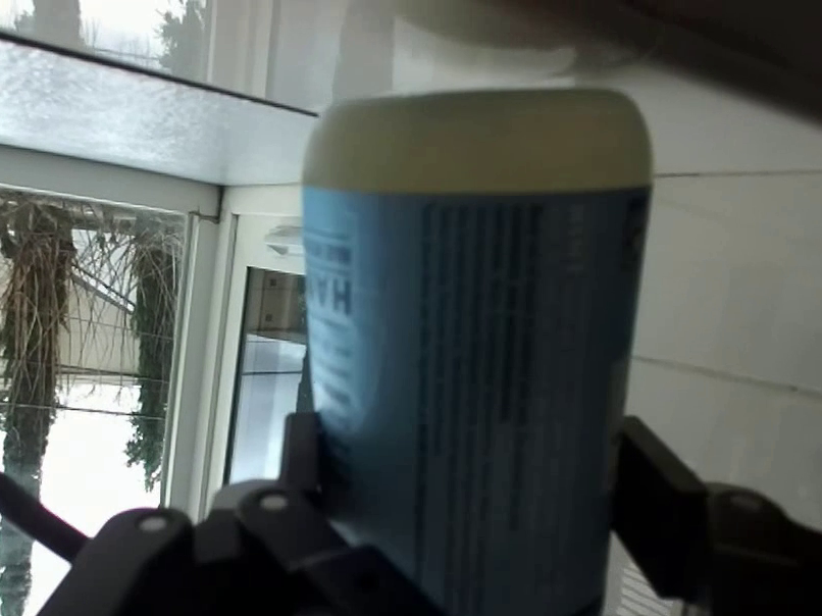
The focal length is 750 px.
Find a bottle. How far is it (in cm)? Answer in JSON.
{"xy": [478, 336], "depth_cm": 12.1}
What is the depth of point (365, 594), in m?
0.092
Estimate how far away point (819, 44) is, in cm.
17.1
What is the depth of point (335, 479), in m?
0.138
